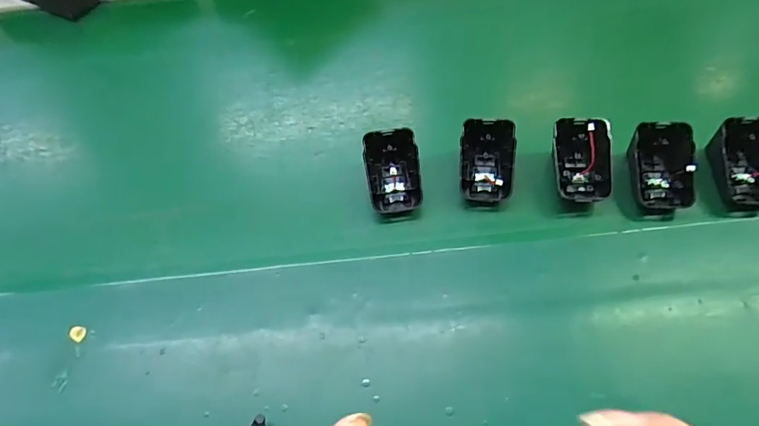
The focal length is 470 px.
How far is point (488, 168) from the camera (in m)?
0.385
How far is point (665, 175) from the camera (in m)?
0.363
